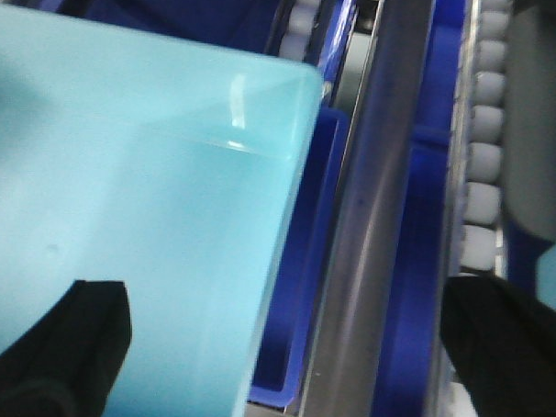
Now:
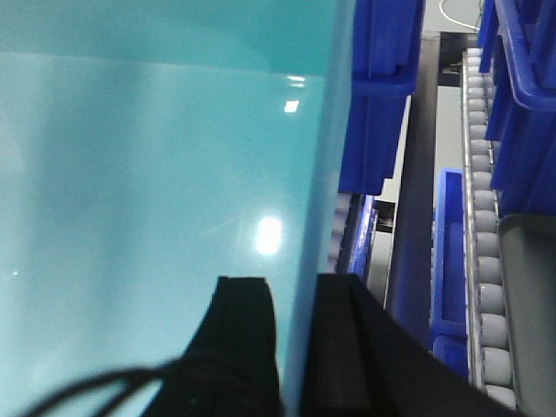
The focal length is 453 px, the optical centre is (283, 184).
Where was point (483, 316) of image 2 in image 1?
[477, 108]
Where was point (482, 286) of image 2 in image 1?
[480, 75]
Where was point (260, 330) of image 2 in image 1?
on the gripper
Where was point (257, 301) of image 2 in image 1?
on the gripper
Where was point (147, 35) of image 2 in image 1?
out of view
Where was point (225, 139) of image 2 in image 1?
out of view
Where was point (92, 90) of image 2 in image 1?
out of view
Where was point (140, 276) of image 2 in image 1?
out of view
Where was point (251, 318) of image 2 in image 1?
on the gripper
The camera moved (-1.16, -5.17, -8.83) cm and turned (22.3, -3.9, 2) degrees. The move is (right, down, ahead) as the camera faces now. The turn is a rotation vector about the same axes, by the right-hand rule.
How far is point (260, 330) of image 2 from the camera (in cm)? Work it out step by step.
Match in image 1: it moves with the camera, so can't triangulate
Estimated depth ≈ 9.2 cm
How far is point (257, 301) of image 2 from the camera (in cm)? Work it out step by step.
Match in image 1: it moves with the camera, so can't triangulate
Estimated depth ≈ 10.2 cm
